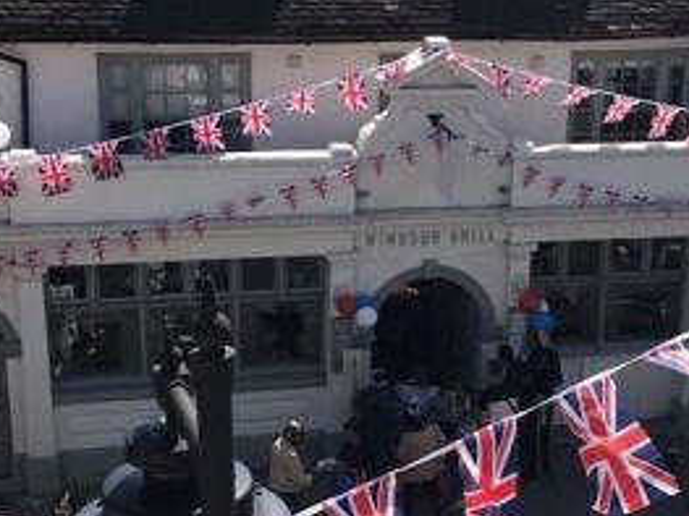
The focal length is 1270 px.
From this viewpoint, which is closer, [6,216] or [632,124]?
[6,216]

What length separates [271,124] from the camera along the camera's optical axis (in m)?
17.0

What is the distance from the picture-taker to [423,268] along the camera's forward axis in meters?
16.9

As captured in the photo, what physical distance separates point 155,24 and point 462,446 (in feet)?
25.7

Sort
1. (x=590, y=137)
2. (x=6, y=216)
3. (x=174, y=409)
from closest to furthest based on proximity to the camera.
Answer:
(x=174, y=409)
(x=6, y=216)
(x=590, y=137)

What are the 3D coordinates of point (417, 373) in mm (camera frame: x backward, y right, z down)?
(-18253, 1058, 1643)

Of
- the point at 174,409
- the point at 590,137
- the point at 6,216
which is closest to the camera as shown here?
the point at 174,409

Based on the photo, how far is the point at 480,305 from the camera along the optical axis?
56.5 feet

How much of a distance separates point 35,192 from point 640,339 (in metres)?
8.65

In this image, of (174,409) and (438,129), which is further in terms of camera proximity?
(438,129)

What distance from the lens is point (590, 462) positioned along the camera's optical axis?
37.8ft

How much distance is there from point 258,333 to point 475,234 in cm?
318

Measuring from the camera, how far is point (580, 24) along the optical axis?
692 inches

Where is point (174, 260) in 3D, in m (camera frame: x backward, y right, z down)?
(-16.14, -2.10, 0.02)

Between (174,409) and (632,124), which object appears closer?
(174,409)

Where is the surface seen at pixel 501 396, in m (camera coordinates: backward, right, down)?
(-16.07, 1.99, 1.75)

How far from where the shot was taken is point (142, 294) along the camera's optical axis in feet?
53.8

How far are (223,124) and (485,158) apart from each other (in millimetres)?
3493

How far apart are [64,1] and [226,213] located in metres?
3.37

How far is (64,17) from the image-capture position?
1607cm

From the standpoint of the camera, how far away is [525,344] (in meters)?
17.3

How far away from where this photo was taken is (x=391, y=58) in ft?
56.9

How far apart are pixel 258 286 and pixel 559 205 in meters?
4.12
